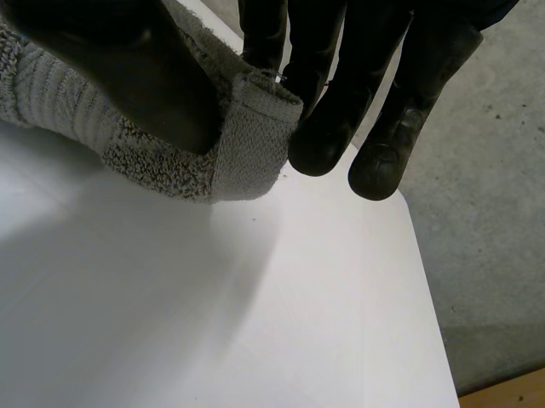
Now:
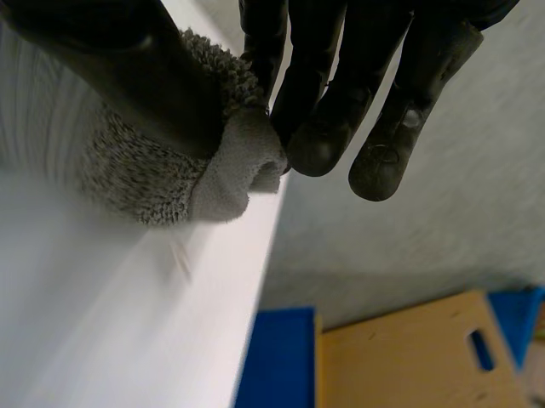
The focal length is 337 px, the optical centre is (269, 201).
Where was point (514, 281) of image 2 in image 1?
out of view
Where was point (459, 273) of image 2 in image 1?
out of view
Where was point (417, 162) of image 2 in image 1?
[521, 210]
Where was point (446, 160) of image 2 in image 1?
out of view
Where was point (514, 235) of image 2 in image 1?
out of view
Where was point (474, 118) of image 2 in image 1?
out of view
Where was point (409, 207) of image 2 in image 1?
[519, 256]
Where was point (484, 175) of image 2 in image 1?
out of view
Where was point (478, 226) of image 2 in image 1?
out of view
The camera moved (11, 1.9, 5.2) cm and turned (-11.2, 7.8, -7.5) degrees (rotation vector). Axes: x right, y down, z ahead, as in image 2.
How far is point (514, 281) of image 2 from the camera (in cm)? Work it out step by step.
Match in image 1: out of view, so can't triangulate
Depth ≈ 78.6 cm
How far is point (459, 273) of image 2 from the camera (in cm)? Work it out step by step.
Match in image 1: out of view, so can't triangulate
Depth ≈ 80.5 cm
